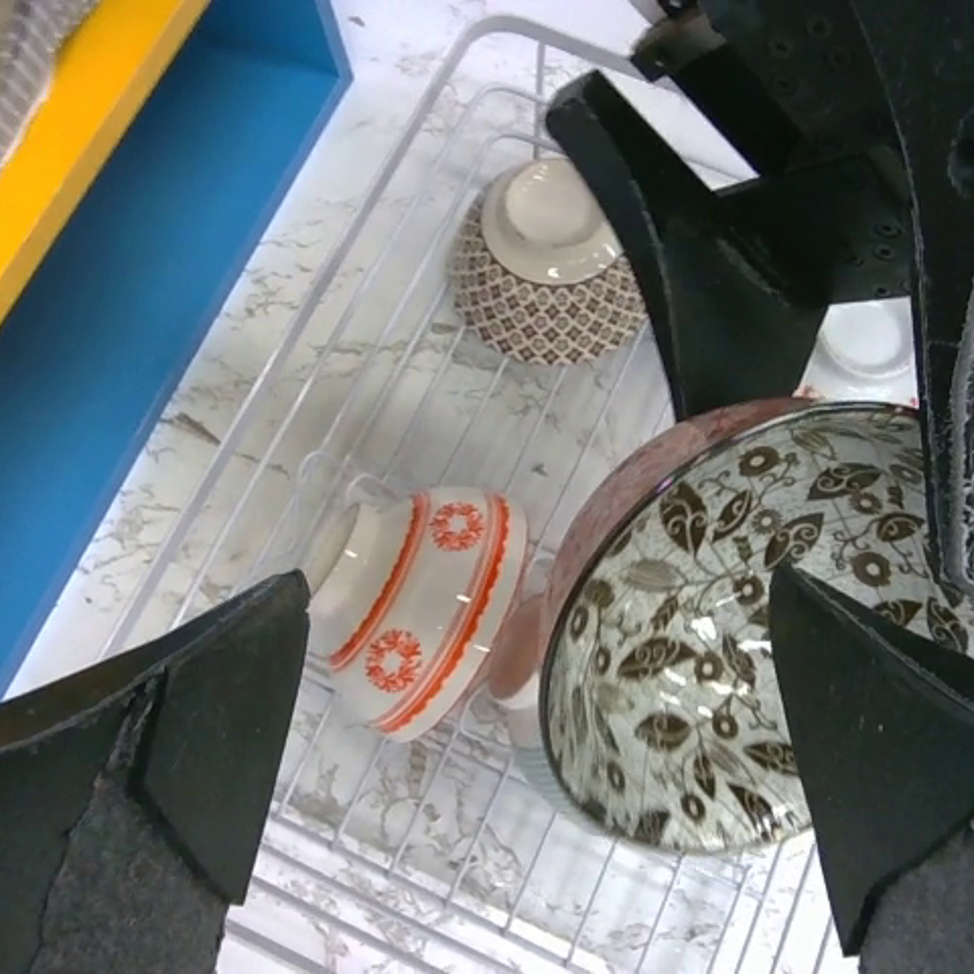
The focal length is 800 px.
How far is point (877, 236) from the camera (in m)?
0.199
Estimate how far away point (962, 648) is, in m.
0.189
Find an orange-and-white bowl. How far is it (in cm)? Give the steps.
Pixel: (414, 579)
Opposite edges: (352, 711), (453, 487)
Apparent size = √((453 - 352)² + (711 - 487)²) = 246 px
Physical size ≈ 9.7 cm
Depth = focal length · physical size / apparent size = 800 · 9.7 / 246 = 31.5 cm
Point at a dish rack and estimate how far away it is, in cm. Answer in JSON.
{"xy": [408, 857], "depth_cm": 38.7}
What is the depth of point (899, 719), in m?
0.094
